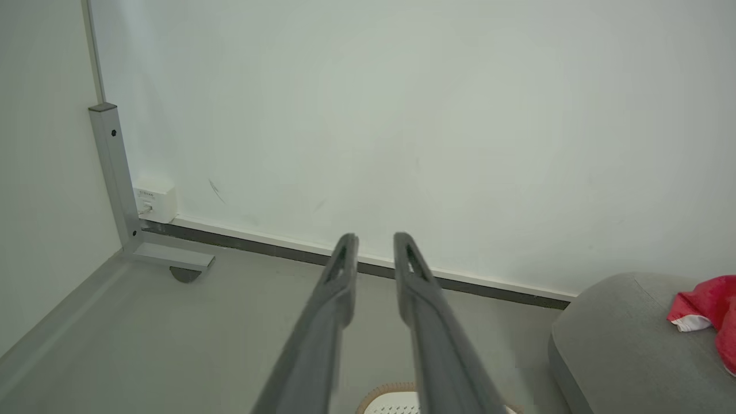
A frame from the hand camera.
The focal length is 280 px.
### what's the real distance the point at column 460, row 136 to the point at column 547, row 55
roughly 22.3 cm

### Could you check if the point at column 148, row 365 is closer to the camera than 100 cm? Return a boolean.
true

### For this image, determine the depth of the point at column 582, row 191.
roughly 69.2 cm

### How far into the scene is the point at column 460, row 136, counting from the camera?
roughly 62.9 cm

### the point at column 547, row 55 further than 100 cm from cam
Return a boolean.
false

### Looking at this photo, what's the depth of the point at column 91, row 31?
roughly 41.1 cm

